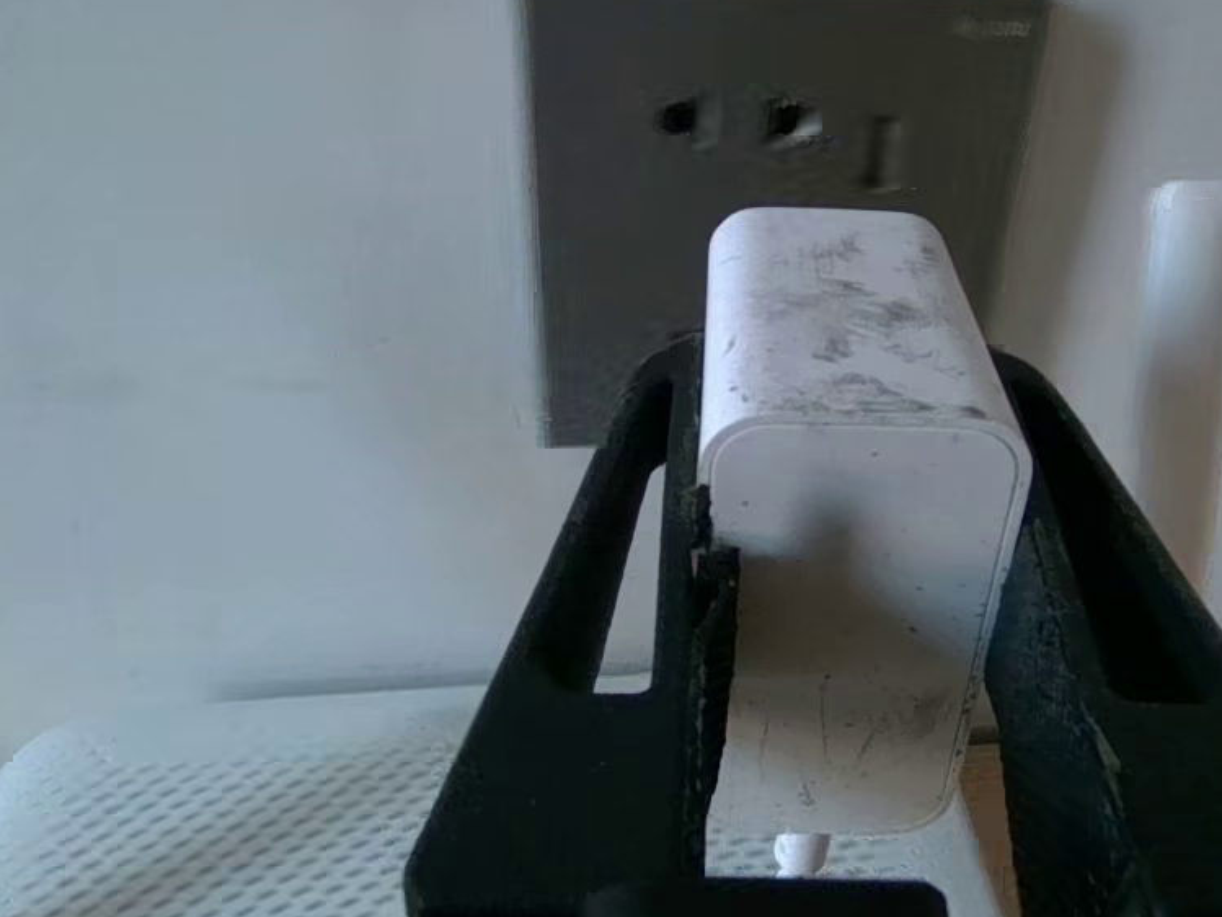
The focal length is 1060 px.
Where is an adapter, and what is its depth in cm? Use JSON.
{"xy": [850, 477], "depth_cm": 9.5}
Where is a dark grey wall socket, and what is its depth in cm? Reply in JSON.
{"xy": [775, 150], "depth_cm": 18.7}
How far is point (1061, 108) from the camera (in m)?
0.20
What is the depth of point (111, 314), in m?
0.20
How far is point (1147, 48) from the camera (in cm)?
19.3
